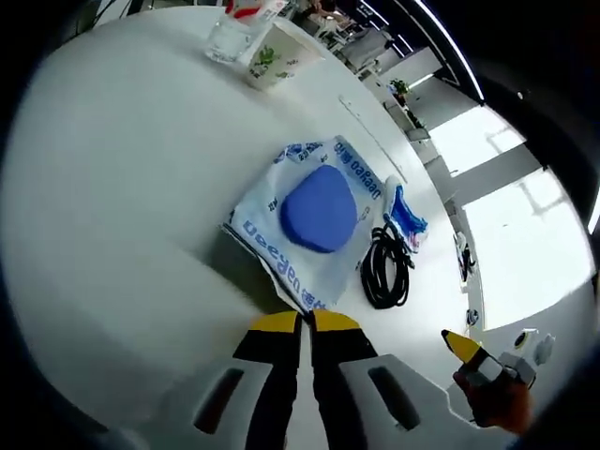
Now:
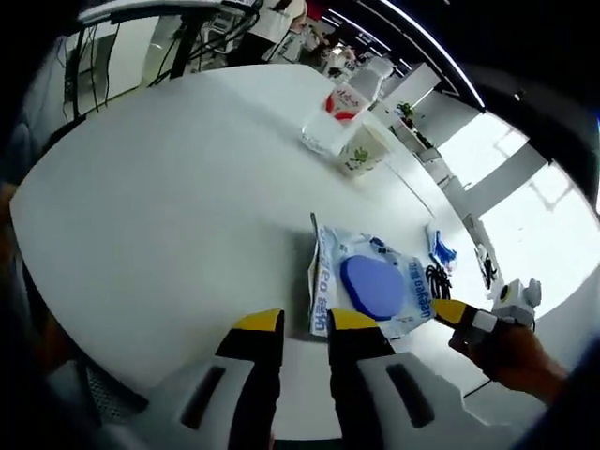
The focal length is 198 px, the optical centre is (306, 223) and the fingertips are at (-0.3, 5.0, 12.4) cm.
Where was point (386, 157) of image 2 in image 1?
[304, 56]
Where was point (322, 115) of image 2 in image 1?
[223, 18]
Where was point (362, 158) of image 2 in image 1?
[267, 60]
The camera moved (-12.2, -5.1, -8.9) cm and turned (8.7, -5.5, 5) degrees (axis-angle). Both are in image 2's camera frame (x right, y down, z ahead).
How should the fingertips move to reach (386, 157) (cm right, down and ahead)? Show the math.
Match in image 1: (304, 56)
Lens distortion: too large to triangulate
Depth ≈ 27.0 cm
Right of the camera ≈ 12.1 cm
Down from the camera ≈ -10.0 cm
Offset = (right, down, depth) − fingertips = (12.1, -10.0, 27.0) − (-0.3, 5.0, 12.4) = (12.4, -15.0, 14.6) cm
Between the fingers? no
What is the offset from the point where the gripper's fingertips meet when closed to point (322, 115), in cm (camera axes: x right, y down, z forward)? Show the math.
Match in image 1: (223, 18)
Lens distortion: too large to triangulate
Depth ≈ 24.5 cm
Right of the camera ≈ 2.3 cm
Down from the camera ≈ -14.9 cm
Offset = (right, down, depth) − fingertips = (2.3, -14.9, 24.5) − (-0.3, 5.0, 12.4) = (2.6, -19.9, 12.1) cm
Between the fingers? no
